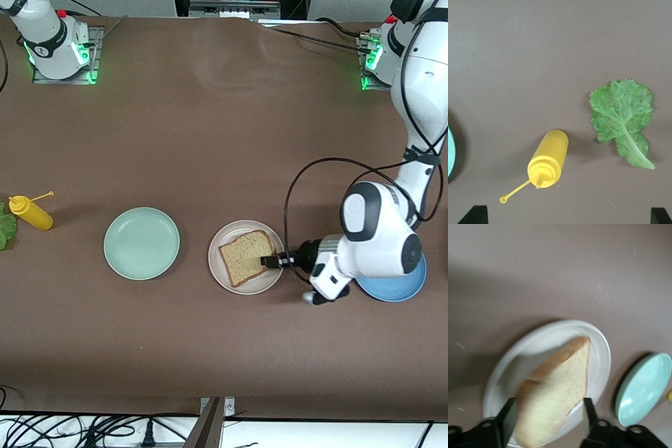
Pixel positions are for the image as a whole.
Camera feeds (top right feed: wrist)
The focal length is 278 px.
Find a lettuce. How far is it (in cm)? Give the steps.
Pixel: (622, 115)
Endpoints: (621, 80), (622, 156)
Size in the image = √((622 - 621)² + (156 - 80)²) = 76 px
Physical size ≈ 13.8 cm
Distance = focal length · physical size / size in the image = 278 · 13.8 / 76 = 50.5 cm
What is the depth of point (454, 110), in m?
0.520
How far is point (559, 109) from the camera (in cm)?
51.2
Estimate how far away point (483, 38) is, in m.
0.487
